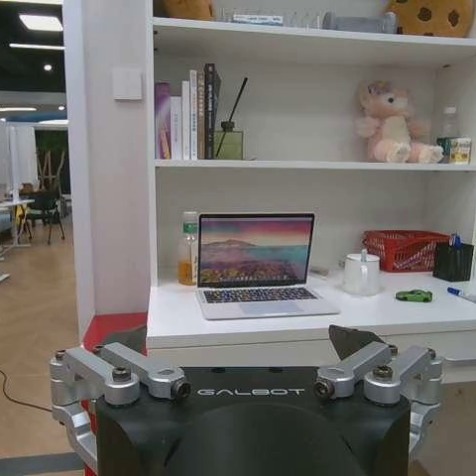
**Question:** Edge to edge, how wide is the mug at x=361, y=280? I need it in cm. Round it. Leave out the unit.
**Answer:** 9

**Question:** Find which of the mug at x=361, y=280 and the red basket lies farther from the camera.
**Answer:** red basket

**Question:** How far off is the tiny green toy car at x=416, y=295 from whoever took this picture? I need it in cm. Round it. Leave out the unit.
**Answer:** 96

